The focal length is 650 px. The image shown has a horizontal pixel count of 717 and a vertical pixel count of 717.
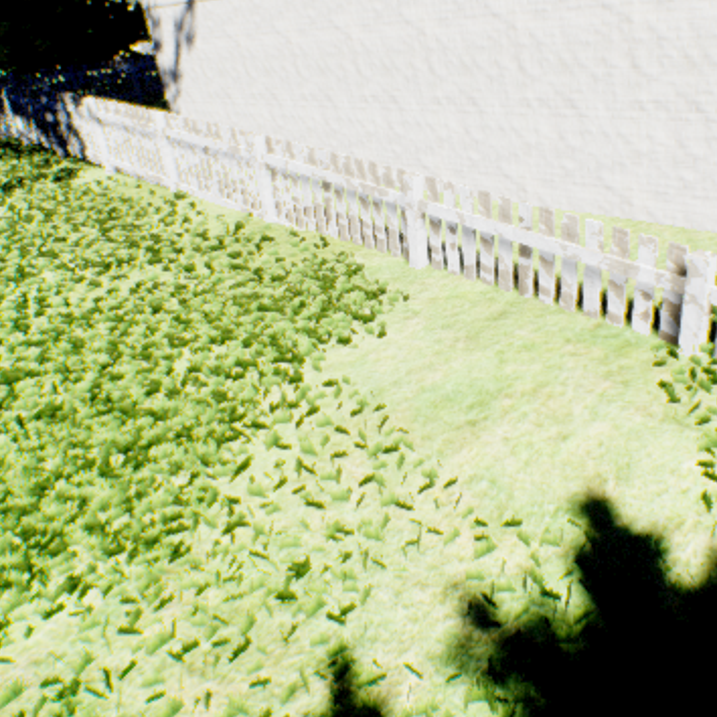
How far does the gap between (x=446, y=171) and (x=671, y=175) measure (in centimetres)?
286

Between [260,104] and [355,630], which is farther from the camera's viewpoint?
[260,104]

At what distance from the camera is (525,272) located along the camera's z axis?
4.92 metres

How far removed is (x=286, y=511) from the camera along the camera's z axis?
143 inches

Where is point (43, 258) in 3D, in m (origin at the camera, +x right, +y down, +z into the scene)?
(-3.37, -1.16, 7.56)

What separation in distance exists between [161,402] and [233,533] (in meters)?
1.28

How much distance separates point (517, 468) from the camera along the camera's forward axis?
11.7 ft

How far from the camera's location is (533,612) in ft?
9.70

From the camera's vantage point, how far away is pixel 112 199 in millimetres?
9750

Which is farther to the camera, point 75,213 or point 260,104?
point 260,104

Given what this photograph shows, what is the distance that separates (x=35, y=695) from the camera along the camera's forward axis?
304 cm

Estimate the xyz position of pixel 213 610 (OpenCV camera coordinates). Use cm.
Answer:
(-60, 107, 322)

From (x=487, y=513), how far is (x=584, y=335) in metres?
1.62

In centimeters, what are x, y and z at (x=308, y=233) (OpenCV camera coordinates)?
(-52, -142, 724)

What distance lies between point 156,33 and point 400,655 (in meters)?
11.4

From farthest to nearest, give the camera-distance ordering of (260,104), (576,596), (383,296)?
(260,104) > (383,296) > (576,596)

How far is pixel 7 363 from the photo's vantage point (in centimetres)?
550

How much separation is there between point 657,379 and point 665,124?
2.95 meters

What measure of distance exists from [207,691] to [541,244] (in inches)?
130

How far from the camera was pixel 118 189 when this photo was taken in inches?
412

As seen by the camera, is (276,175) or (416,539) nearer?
(416,539)

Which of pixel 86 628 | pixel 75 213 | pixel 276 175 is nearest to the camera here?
pixel 86 628

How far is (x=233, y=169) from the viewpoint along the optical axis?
321 inches
